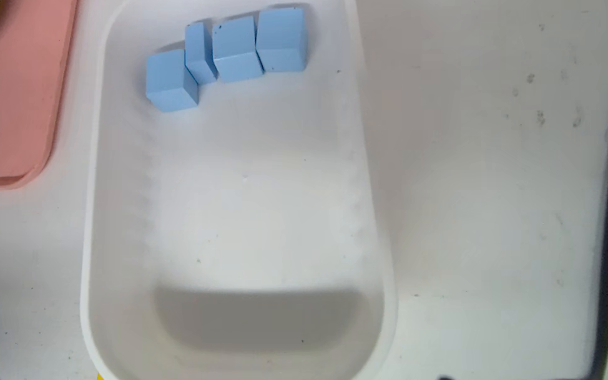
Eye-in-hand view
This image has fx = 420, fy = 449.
[request] In terms of distance from the camera, does the surface at (80, 9) exceed the blue building blocks near (231, 50)? (Y/N)
[reply] Y
[request] What's the depth to the surface at (320, 209)?
[reply] 11.0 in
[request] Find the distance between the surface at (540, 272) and the camera.
[reply] 10.4 in
[request] What's the distance from my viewpoint to the surface at (185, 221)?
[reply] 11.3 in
